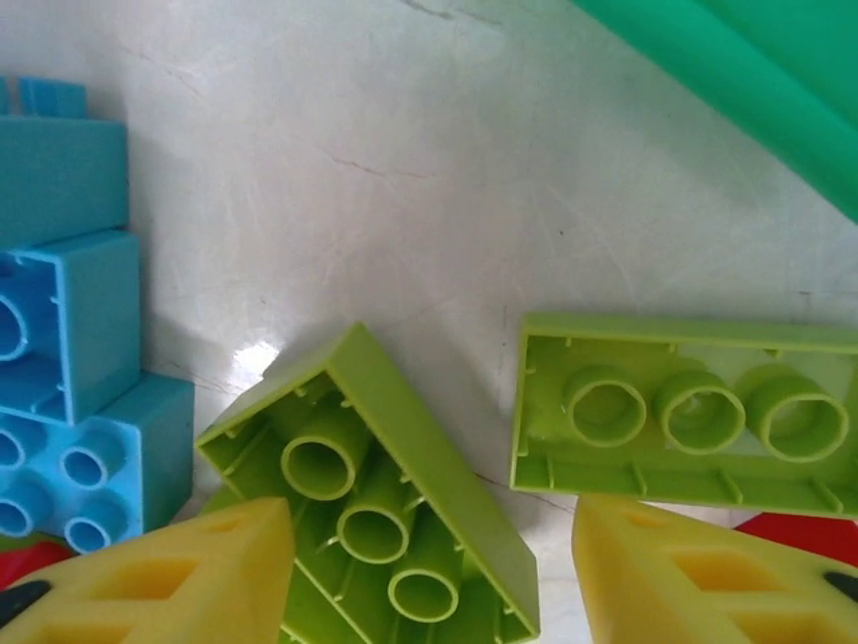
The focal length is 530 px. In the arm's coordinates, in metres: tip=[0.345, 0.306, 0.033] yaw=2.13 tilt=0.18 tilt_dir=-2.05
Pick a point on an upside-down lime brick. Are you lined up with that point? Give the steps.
Upside-down lime brick: at (374, 498)
Going straight down, the gripper lands at: (431, 522)
Gap right in the picture ~ -0.009 m
Gap up in the picture ~ 0.006 m
Picture right, in the arm's axes = (cos(yaw), sin(yaw)) = (cos(2.13), sin(2.13)) = (-0.531, 0.848)
Picture up, in the arm's axes = (-sin(yaw), cos(yaw)) = (-0.848, -0.531)
Move = gap right * picture right + gap up * picture up = -0.009 * (-0.531, 0.848) + 0.006 * (-0.848, -0.531) = (0.000, -0.011) m
New position = tip + move = (0.345, 0.306) + (0.000, -0.011) = (0.345, 0.295) m
Distance to move = sqrt(0.000**2 + (-0.011)**2) = 0.011 m
Lined up (within 0.02 m)? 0.011 < 0.02, so yes
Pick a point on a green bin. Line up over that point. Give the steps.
Green bin: at (763, 81)
Going straight down, the gripper lands at: (431, 522)
Gap right in the picture ~ 0.037 m
Gap up in the picture ~ 0.069 m
Picture right, in the arm's axes = (cos(yaw), sin(yaw)) = (cos(2.13), sin(2.13)) = (-0.531, 0.848)
Picture up, in the arm's axes = (-sin(yaw), cos(yaw)) = (-0.848, -0.531)
Move = gap right * picture right + gap up * picture up = 0.037 * (-0.531, 0.848) + 0.069 * (-0.848, -0.531) = (-0.078, -0.005) m
New position = tip + move = (0.345, 0.306) + (-0.078, -0.005) = (0.267, 0.301) m
Distance to move = sqrt((-0.078)**2 + (-0.005)**2) = 0.078 m
Lined up to begin with (within 0.02 m)? 0.078 >= 0.02, so no
